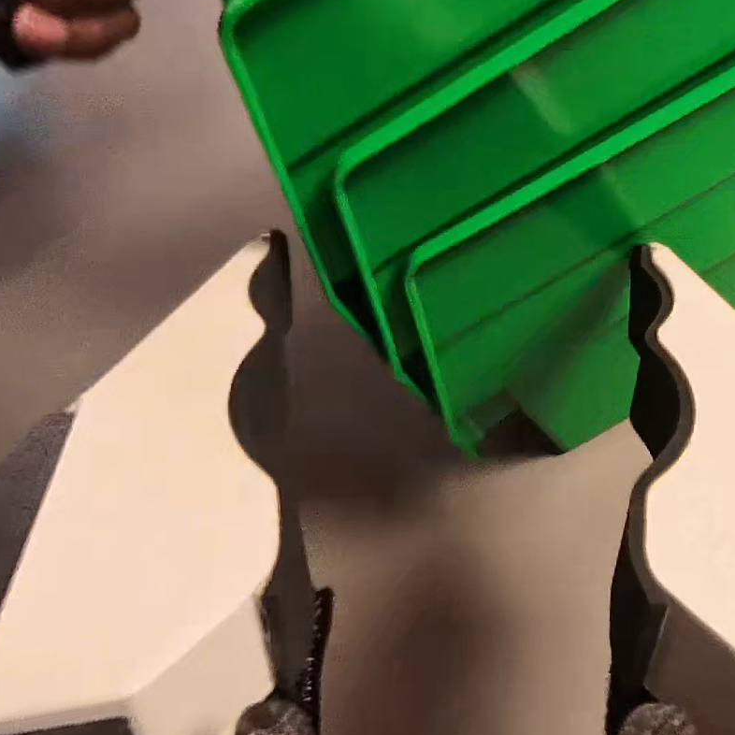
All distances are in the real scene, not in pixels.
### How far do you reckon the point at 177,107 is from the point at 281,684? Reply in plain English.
It's about 16.5 in.

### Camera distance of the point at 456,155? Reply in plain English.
It's 4.5 in away.

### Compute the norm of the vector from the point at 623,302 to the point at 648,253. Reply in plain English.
Estimated: 1.2 in.

